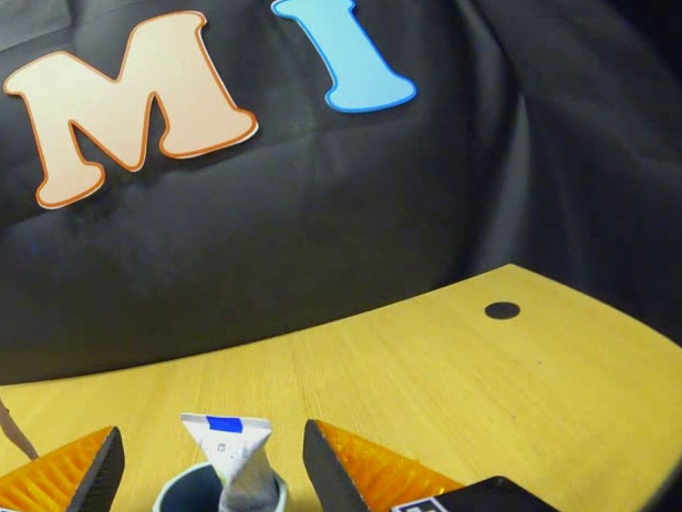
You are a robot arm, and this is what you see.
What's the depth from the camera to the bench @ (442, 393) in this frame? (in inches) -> 13.7 in, roughly.
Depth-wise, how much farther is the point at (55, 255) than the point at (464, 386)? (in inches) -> It's 2.6 in farther away.
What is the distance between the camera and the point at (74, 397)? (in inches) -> 15.9 in or so.
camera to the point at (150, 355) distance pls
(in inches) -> 20.0 in or so.
